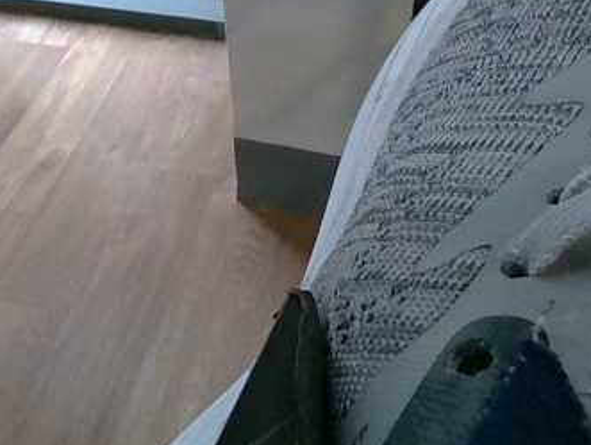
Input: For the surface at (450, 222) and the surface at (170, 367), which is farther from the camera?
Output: surface at (170, 367)
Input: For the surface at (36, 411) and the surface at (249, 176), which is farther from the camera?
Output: surface at (249, 176)
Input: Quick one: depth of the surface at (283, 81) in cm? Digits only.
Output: 72.5
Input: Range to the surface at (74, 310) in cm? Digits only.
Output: 80.8
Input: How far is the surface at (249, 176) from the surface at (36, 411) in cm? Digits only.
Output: 35.1
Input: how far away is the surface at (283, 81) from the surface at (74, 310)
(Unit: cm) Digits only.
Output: 35.2
